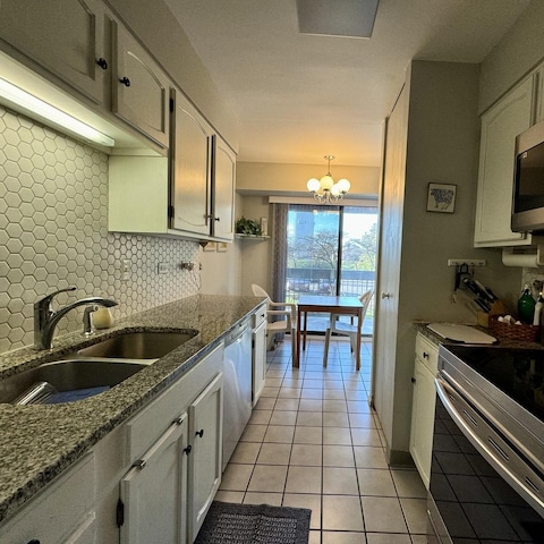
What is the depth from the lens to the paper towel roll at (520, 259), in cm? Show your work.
Edges: (501, 258), (538, 261)
Actual size across the line of sight ≈ 18.9 cm
Apparent size = √((538 − 501)² + (261 − 258)²) = 37 px
Focal length ≈ 340 px
Depth = focal length × actual size / apparent size = 340 × 18.9 / 37 = 173.7 cm
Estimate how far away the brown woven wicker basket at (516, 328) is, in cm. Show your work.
Edges: (488, 325), (539, 332)
Actual size across the line of sight ≈ 25.6 cm
Apparent size = √((539 − 488)² + (332 − 325)²) = 51 px
Depth = focal length × actual size / apparent size = 340 × 25.6 / 51 = 170.7 cm
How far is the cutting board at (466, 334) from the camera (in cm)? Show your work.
Edges: (426, 326), (496, 341)
Actual size across the line of sight ≈ 36.6 cm
Apparent size = √((496 − 426)² + (341 − 326)²) = 72 px
Depth = focal length × actual size / apparent size = 340 × 36.6 / 72 = 172.8 cm
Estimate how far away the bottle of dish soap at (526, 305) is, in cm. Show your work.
Edges: (529, 286), (523, 323)
Actual size across the line of sight ≈ 19.9 cm
Apparent size = √((529 − 523)² + (323 − 286)²) = 37 px
Depth = focal length × actual size / apparent size = 340 × 19.9 / 37 = 182.9 cm
